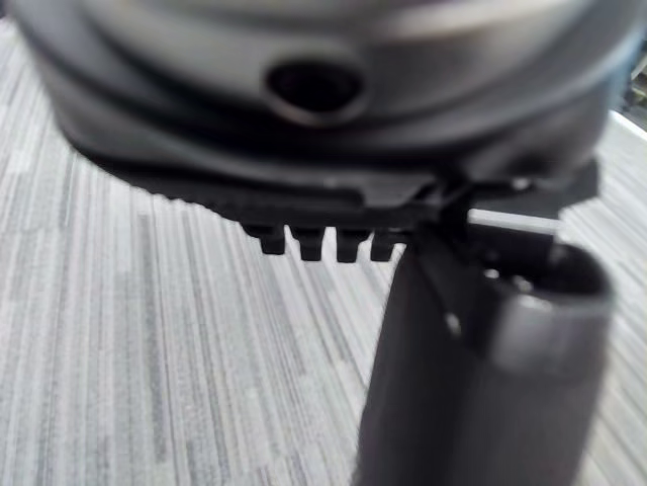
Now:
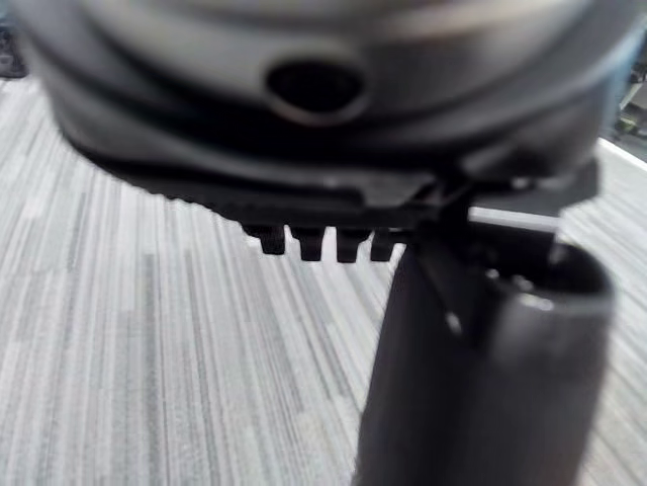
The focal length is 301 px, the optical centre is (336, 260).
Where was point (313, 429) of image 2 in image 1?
[315, 392]
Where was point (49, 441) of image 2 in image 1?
[50, 401]
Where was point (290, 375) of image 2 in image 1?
[292, 339]
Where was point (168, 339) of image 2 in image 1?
[168, 302]
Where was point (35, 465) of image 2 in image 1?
[37, 424]
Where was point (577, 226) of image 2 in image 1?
hidden
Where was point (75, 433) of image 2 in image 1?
[76, 393]
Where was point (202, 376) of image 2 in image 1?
[204, 339]
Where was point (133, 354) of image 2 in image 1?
[133, 316]
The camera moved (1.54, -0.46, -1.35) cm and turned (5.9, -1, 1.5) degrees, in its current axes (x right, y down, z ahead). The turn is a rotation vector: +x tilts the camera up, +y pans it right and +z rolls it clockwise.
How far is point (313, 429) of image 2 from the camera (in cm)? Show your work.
Same point in image 1: (315, 392)
Lens distortion: small
Corrected for the turn = (315, 392) rotated by (-5.9, 1, -1.5) degrees = (323, 431)
Shift in x = 323 − 313 = 10 px
Pixels from centre = 323 − 336 = -13 px
Depth = (focal length × move right − pixels from centre × move ahead) ÷ shift = (301 × 1.54 − (-13) × (-1.35)) ÷ 10 = (463.54 − 17.55) ÷ 10 = 445.99 ÷ 10 = 44.6 cm
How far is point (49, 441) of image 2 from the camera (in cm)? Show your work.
Same point in image 1: (50, 401)
Lens distortion: small
Corrected for the turn = (50, 401) rotated by (-5.9, 1, -1.5) degrees = (48, 446)
Shift in y = 446 − 441 = 5 px, too small to triangulate
Estimated depth ≈ 37.1 cm
